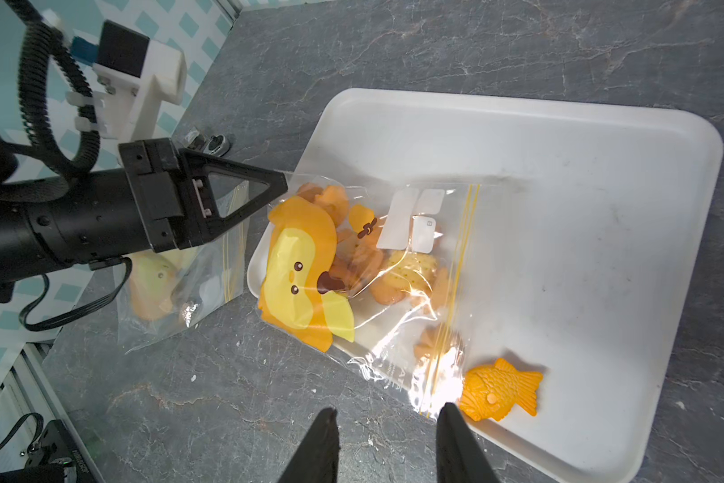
To be level with the ziploc bag at pixel [379, 286], the gripper must still advance 17.5 cm.
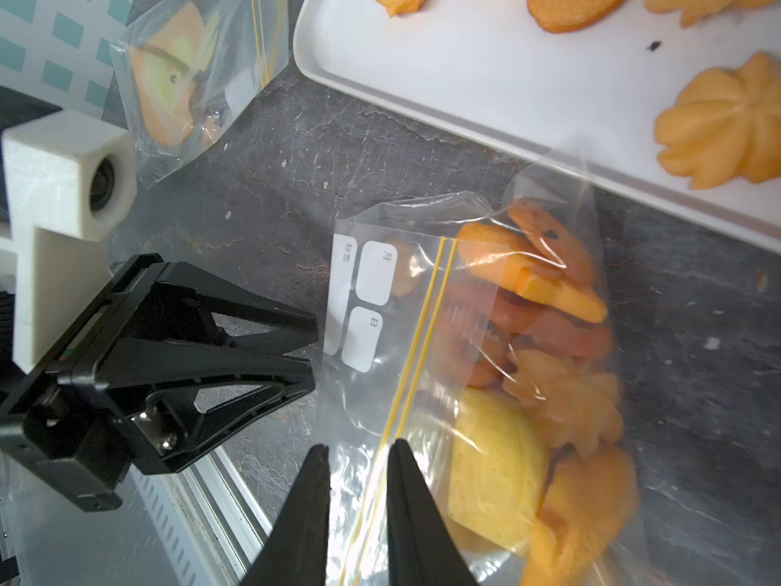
To be level with the ziploc bag at pixel [200, 53], the gripper must still advance 30.9 cm.
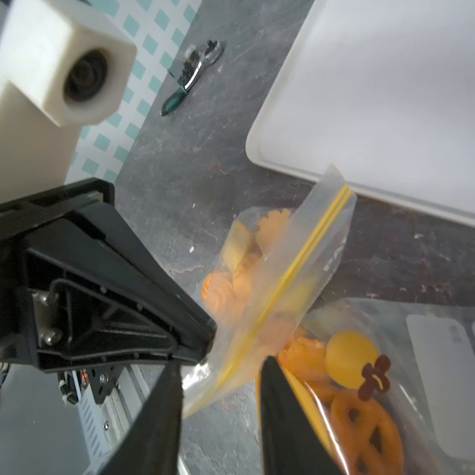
To be level with the white tray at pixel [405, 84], the gripper must still advance 18.3 cm.
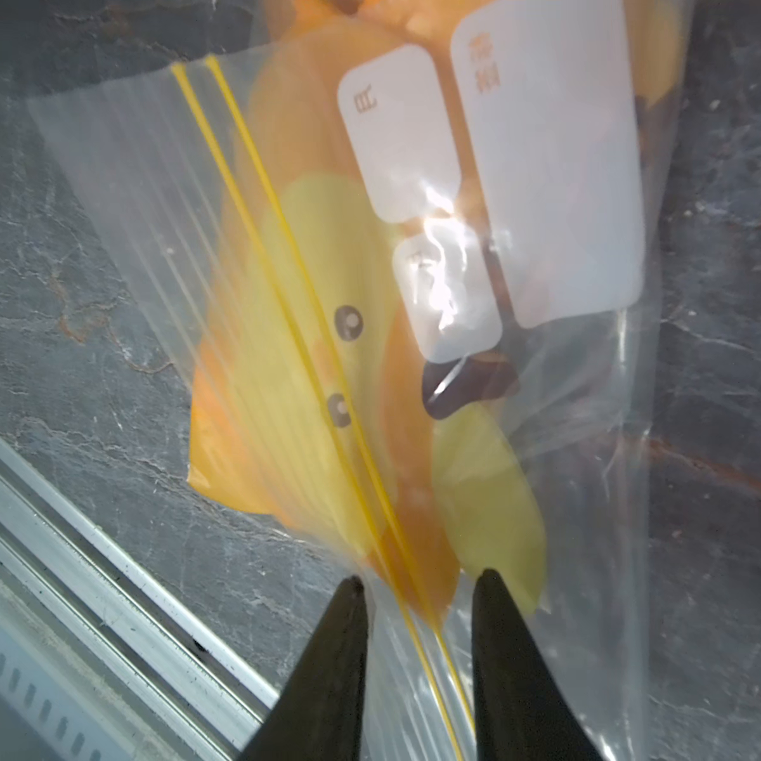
To be level with the ziploc bag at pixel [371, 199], the gripper must still advance 4.4 cm.
